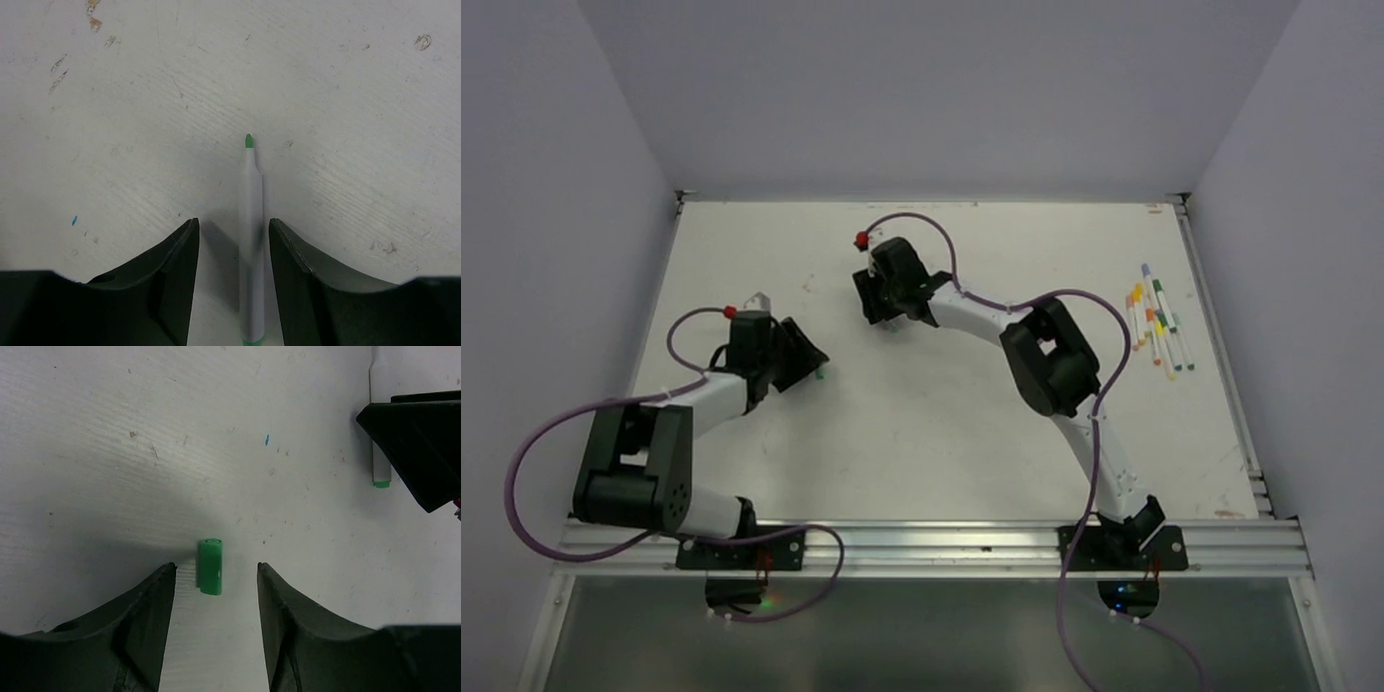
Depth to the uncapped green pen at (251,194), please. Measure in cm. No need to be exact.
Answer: It's 15cm away.
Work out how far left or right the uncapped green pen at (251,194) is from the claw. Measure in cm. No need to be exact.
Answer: Around 1cm to the right.
